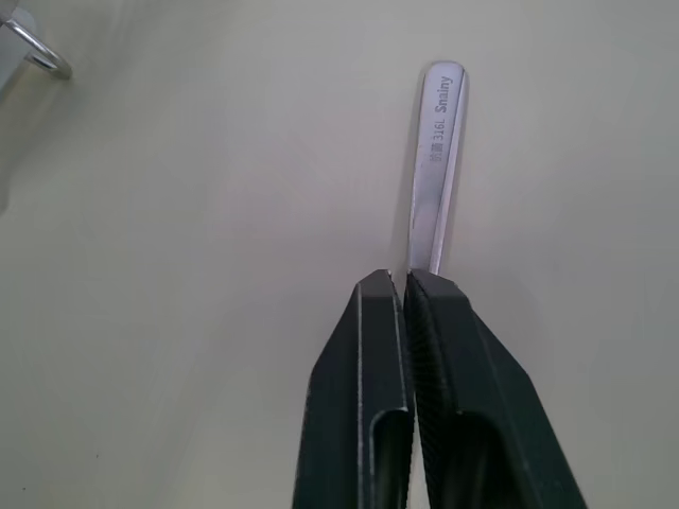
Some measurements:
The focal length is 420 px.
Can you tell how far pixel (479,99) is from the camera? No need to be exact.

13 centimetres.

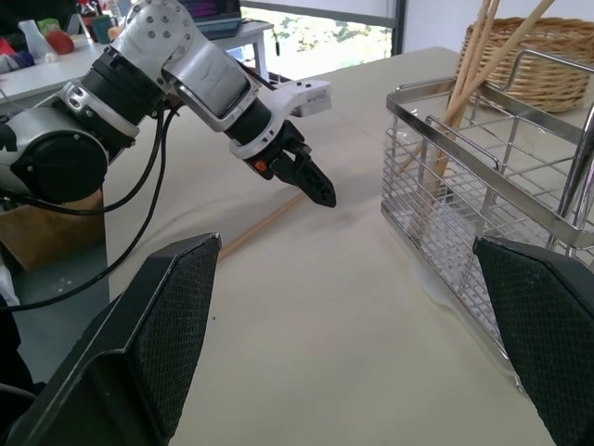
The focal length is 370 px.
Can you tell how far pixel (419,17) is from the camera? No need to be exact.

102 centimetres.

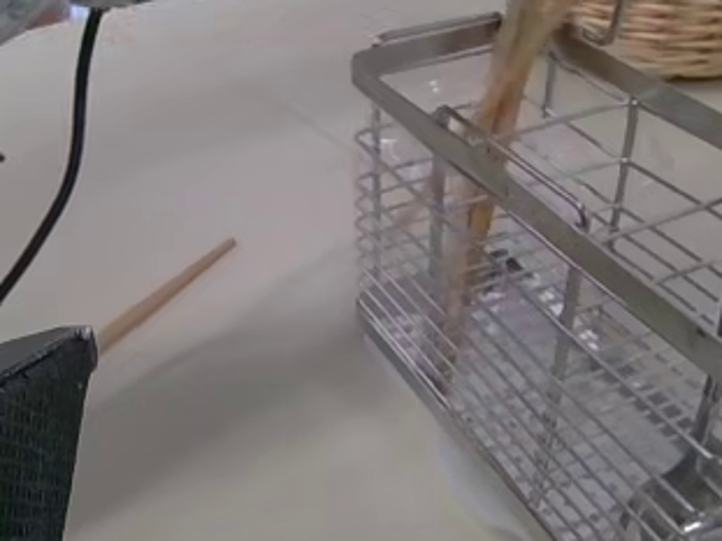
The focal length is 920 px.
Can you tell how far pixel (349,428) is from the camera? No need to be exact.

38 centimetres.

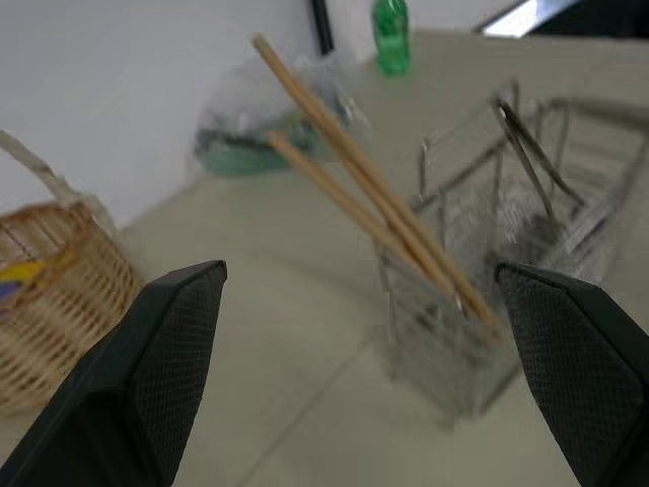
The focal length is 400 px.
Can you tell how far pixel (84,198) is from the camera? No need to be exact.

41 centimetres.

